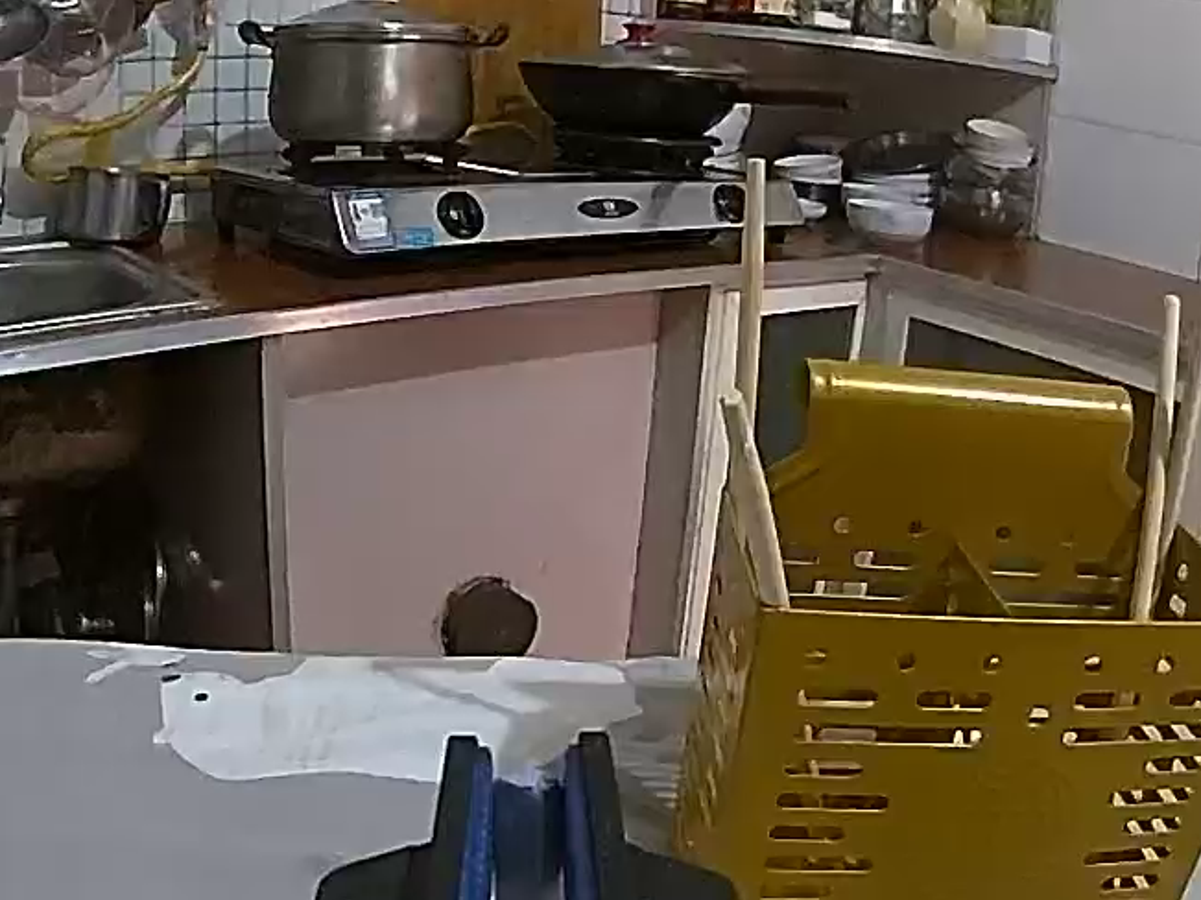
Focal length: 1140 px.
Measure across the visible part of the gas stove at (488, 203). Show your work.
Actual span ≈ 67.5 cm
Edge pixels: (215, 211), (742, 196)
Span in the image = √((742 - 215)² + (211 - 196)²) = 527 px
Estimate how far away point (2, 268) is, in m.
1.167
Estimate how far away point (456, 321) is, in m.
1.210
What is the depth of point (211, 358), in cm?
110.7
